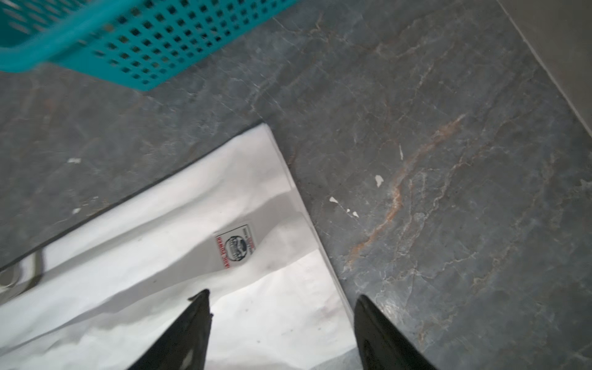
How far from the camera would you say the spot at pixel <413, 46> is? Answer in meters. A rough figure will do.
In camera coordinates, the spot at pixel <413, 46> has a depth of 0.21m.
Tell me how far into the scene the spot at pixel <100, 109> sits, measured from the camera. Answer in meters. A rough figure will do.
From the lens, the spot at pixel <100, 109> is about 0.23m away.
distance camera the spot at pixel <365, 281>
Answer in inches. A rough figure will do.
The spot at pixel <365, 281> lies at roughly 8in from the camera.
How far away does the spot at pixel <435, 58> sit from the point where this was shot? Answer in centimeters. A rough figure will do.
The depth of the spot at pixel <435, 58> is 21cm.
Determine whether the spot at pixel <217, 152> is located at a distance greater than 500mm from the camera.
no
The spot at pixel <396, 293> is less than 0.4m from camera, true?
yes
